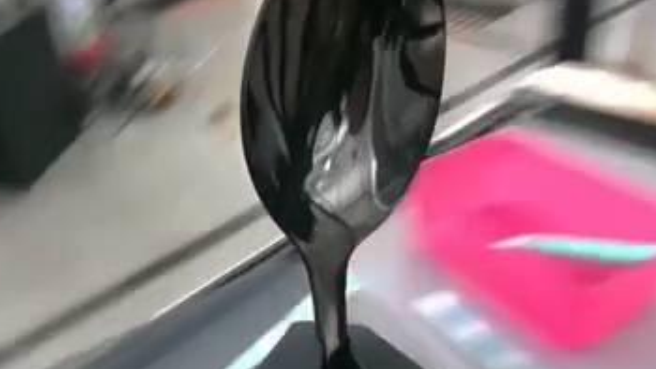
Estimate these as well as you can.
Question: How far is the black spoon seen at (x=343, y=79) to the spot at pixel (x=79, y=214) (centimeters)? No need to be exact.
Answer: approx 233 centimeters

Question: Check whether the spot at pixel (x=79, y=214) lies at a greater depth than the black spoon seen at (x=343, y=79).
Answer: yes

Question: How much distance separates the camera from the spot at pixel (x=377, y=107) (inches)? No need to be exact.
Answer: It's 4 inches away.

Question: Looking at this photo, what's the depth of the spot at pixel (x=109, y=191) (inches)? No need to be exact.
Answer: It's roughly 92 inches from the lens.

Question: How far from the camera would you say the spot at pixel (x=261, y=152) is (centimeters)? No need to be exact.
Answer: The spot at pixel (x=261, y=152) sits about 9 centimeters away.

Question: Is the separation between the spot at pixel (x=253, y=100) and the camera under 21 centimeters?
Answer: yes

